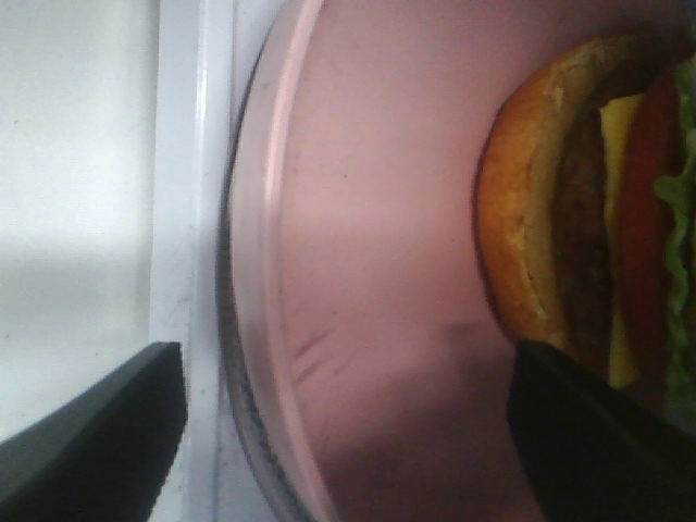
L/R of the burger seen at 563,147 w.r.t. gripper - Right.
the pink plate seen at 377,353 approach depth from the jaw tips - 2.0 cm.
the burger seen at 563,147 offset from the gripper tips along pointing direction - 5.1 cm.
